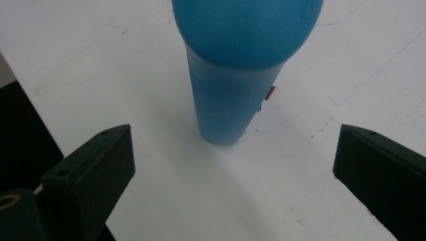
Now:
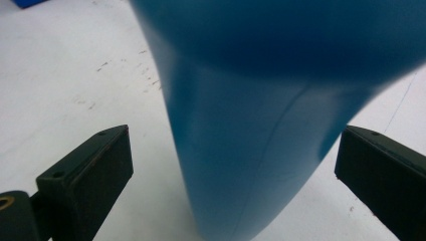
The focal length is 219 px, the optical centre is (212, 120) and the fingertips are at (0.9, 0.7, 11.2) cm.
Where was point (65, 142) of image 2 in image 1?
[106, 60]
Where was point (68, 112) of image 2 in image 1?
[105, 35]
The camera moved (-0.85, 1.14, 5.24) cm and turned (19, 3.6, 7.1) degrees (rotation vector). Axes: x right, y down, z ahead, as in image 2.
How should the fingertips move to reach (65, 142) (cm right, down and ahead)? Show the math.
In image 1: (106, 60)
Lens distortion: small
Without the rotation = (106, 60) rotated by (-19, -3.6, -7.1) degrees = (89, 148)
Disparity in x = 89 - 65 = 24 px
Pixels from centre = 89 - 212 = -123 px
Depth = (focal length * move right - pixels from centre * move ahead) / disparity = (219 * (-0.85) - (-123) * 5.24) / 24 = (-186.15 - (-644.52)) / 24 = 458.37 / 24 = 19.1 cm
Right of the camera = (x - centre x) * depth / focal length = (65 - 212) * 19.1 / 219 = -12.8 cm
Down from the camera = (y - centre y) * depth / focal length = (142 - 120) * 19.1 / 219 = 1.9 cm
Offset = (right, down, depth) - fingertips = (-12.8, 1.9, 19.1) - (0.9, 0.7, 11.2) = (-13.7, 1.2, 7.9) cm
Between the fingers? no
